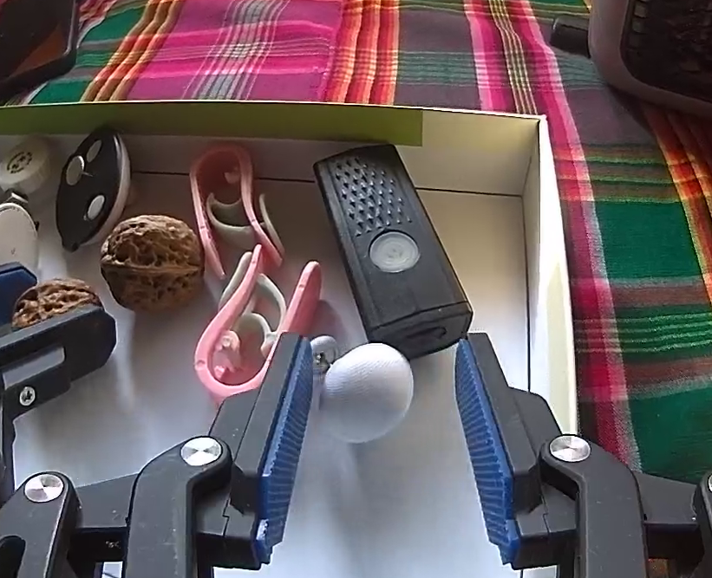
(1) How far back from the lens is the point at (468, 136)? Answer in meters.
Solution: about 0.158 meters
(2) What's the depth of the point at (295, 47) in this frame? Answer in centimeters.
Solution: about 24.3 centimeters
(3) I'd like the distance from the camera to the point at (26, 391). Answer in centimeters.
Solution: about 10.7 centimeters
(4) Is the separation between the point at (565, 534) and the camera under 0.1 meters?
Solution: yes
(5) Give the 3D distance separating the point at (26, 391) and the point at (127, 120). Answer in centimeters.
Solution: about 10.9 centimeters
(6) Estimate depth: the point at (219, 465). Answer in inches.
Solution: about 3.2 inches
